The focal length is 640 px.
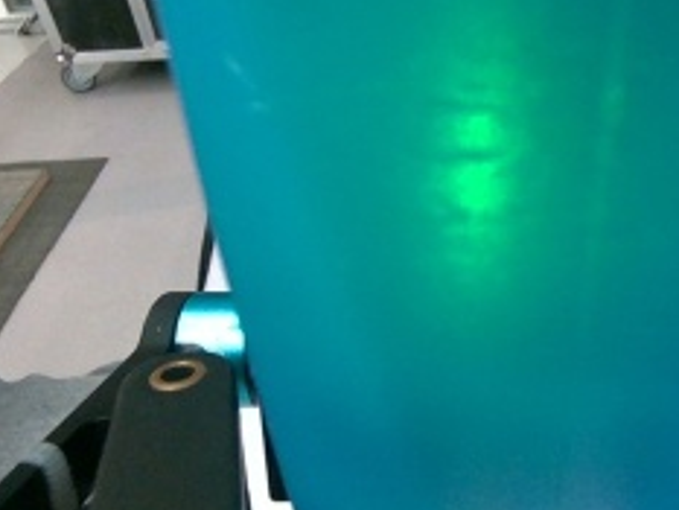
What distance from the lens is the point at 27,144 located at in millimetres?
1709

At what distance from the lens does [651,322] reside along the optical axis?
0.158 ft

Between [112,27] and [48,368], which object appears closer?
[48,368]

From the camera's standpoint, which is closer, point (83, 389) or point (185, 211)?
point (83, 389)

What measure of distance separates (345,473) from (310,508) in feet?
0.041

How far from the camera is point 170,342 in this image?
0.310ft

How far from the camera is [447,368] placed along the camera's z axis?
54 mm

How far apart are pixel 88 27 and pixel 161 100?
0.250 metres

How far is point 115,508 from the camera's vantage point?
6.1 cm

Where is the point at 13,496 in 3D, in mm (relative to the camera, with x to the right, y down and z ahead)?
(-34, 26, 74)

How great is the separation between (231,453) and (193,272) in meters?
1.203

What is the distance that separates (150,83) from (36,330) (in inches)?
37.83

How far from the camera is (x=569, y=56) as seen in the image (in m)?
0.037

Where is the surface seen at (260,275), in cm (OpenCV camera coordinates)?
(-0.7, 0.2, 5.7)

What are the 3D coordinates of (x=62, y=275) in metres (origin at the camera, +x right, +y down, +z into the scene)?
(-0.523, 0.037, 1.295)

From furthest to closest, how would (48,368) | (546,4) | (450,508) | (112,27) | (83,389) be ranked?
(112,27) > (48,368) > (83,389) > (450,508) > (546,4)

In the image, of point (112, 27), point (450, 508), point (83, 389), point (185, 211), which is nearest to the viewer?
point (450, 508)

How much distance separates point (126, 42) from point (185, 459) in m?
1.812

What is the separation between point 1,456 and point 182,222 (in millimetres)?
1071

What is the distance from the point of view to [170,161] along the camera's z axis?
5.107 feet

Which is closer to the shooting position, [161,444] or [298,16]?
[298,16]

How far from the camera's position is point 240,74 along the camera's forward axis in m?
0.045

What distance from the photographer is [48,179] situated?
5.128 feet
